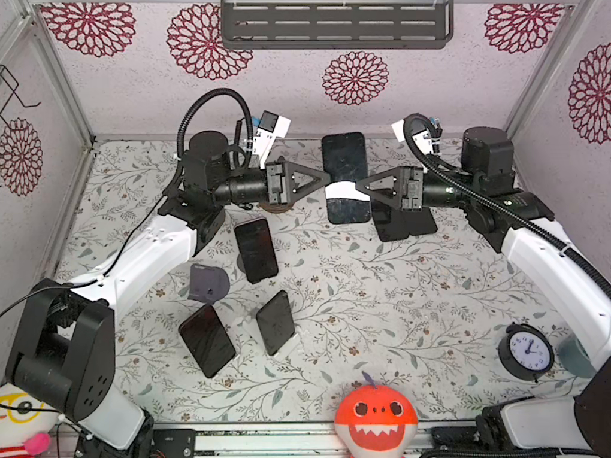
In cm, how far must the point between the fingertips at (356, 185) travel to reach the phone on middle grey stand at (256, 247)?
28.4
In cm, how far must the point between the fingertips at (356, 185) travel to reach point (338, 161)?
4.8
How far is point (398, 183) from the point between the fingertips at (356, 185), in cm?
6.8
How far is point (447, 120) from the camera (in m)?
1.260
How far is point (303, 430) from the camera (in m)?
0.791
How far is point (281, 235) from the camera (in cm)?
104.4
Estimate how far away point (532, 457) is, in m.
0.745
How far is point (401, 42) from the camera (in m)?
0.959
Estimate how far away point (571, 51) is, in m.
1.034
